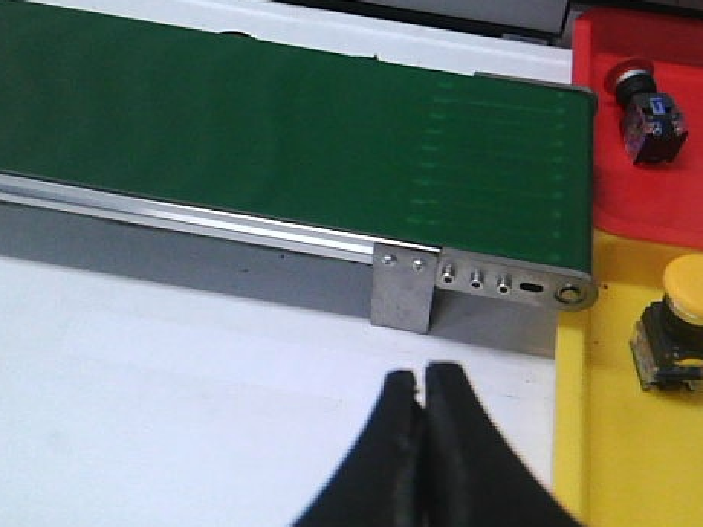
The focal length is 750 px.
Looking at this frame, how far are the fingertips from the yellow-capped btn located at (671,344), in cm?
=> 29.3 cm.
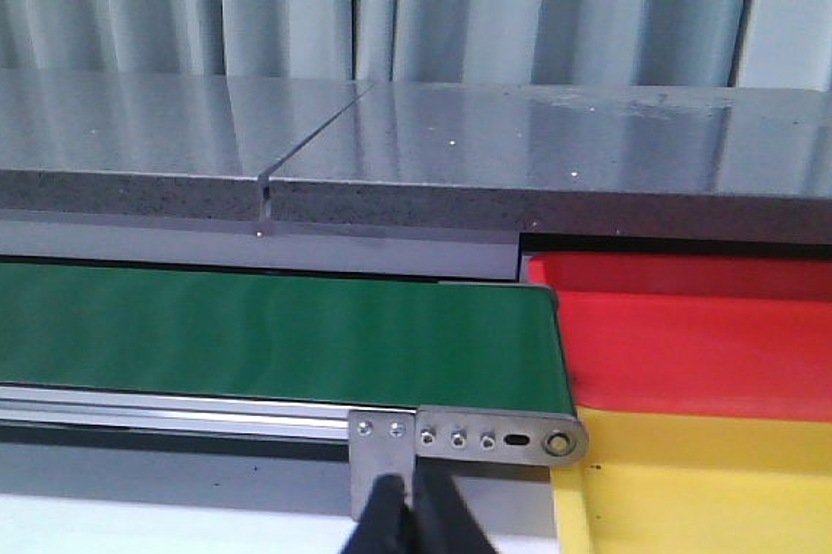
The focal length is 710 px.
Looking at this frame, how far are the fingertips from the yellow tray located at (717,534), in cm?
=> 29.7 cm.
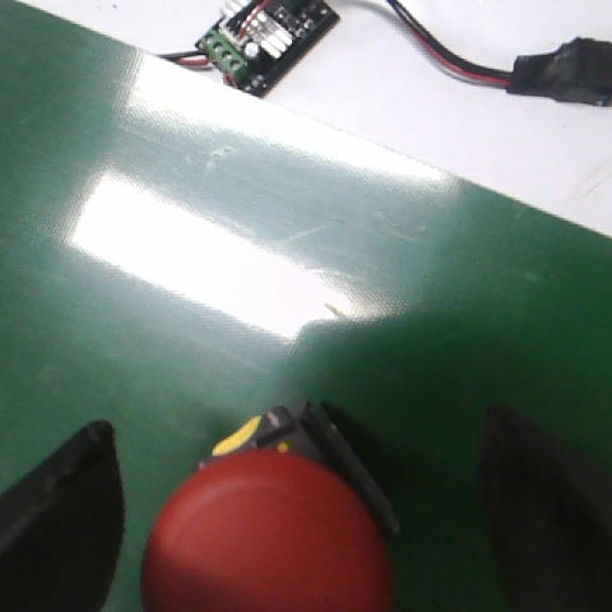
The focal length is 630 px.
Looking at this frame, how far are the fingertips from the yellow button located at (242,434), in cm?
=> 2.2 cm.
